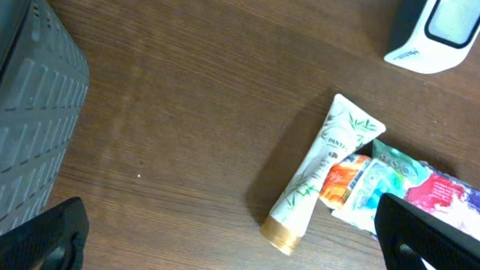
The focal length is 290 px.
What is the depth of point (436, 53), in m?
0.379
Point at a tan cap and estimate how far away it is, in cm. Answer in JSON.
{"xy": [285, 241], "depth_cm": 35.6}
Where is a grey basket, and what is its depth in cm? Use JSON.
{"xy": [2, 190], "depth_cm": 16.5}
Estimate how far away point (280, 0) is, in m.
0.403
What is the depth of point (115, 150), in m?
0.356
